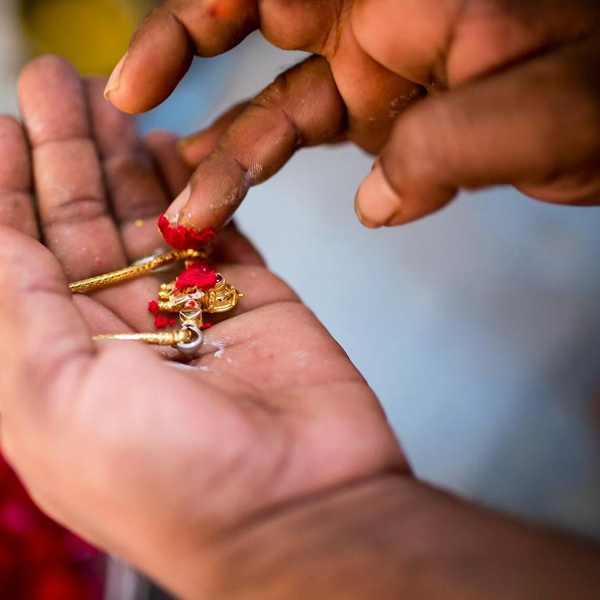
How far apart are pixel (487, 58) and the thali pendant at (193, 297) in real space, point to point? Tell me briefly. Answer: That's roughly 0.085 metres.
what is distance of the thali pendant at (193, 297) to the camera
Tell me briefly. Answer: I'd estimate 0.206 metres.
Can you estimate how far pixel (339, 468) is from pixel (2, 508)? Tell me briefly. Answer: Estimated: 0.127 metres.
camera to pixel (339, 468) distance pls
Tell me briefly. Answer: 0.162 metres from the camera.
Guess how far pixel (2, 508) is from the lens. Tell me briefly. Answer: Around 0.250 metres.
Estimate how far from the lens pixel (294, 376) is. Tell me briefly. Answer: 0.182 metres, roughly.
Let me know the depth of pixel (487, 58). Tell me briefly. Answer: It's roughly 0.168 metres from the lens.
